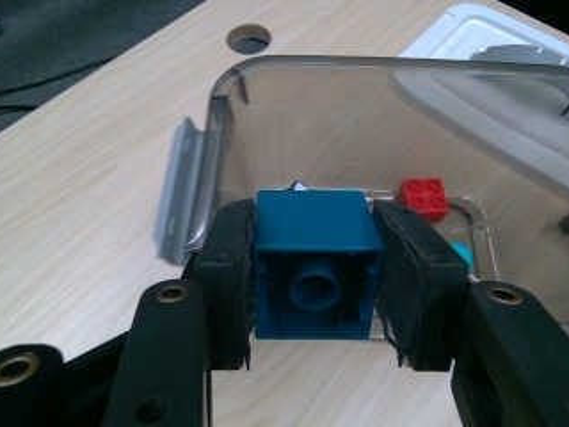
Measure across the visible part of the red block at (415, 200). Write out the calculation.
Real span ≈ 3.6 cm
Opposite edges: (399, 200), (445, 200)
Span in the image = 445 − 399 = 46 px
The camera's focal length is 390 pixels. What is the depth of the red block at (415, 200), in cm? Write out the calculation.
Depth = focal length × real span / span in the image = 390 × 3.6 / 46 = 30.5 cm
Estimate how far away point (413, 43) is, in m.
0.42
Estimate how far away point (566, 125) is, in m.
0.25
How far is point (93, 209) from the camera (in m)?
0.34
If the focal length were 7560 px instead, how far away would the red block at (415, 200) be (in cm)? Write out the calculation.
Depth = focal length × real span / span in the image = 7560 × 3.6 / 46 = 591.7 cm
